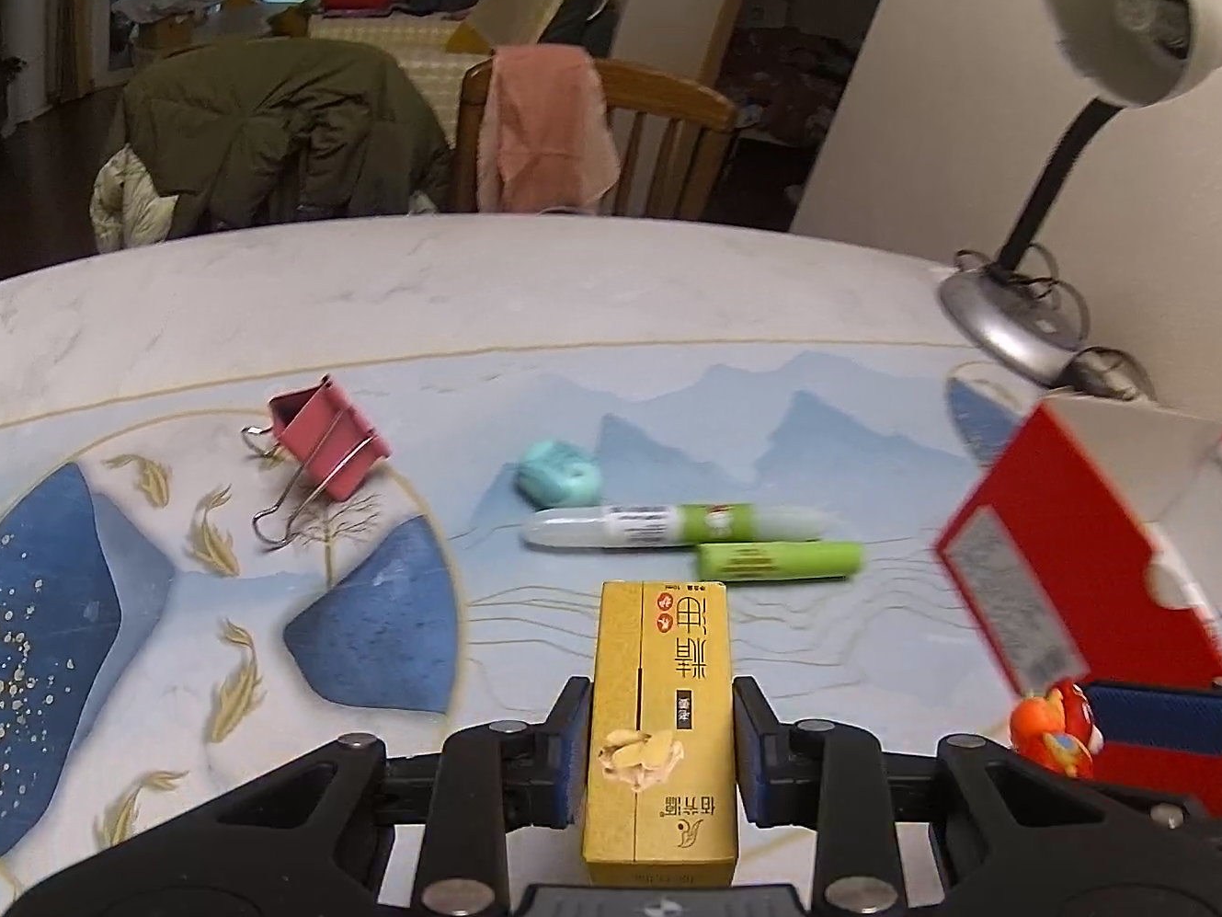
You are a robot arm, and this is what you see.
<question>For someone looking through this camera's viewfinder, is the desk lamp at (1135, 47) on their right or left?
A. left
B. right</question>
<answer>B</answer>
<question>Were the two exactly the same model, which would appear tinier in this gripper's view, the green coat at (277, 130) or the pink binder clip at (317, 424)?
A. the green coat
B. the pink binder clip</question>
<answer>A</answer>
<question>Turn the picture a quarter turn clockwise: would the green tube at (721, 561) be above or below the desk lamp at (1135, 47)?
A. below
B. above</question>
<answer>B</answer>
<question>Which direction word would guide someone correctly about where the pink binder clip at (317, 424) is relative to the teal eraser at (557, 475), right or left?
A. left
B. right</question>
<answer>A</answer>
